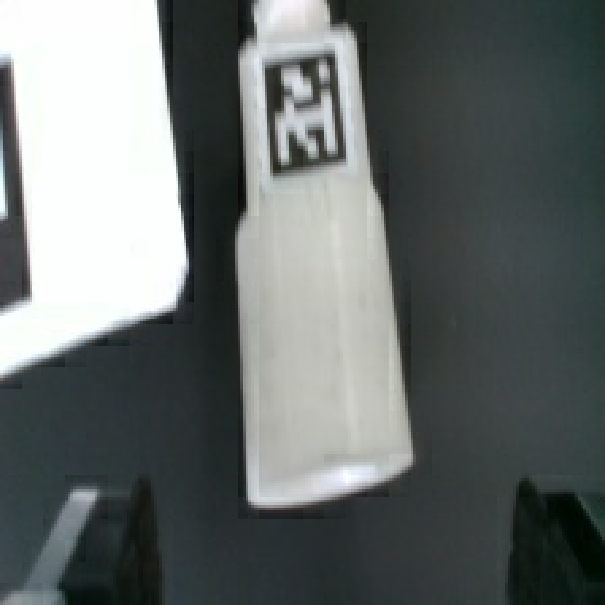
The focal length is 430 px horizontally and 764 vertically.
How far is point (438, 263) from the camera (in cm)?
14.8
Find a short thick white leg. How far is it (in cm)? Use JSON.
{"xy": [317, 325], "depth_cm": 9.9}
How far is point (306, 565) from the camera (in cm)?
13.7
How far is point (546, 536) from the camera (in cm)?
7.5
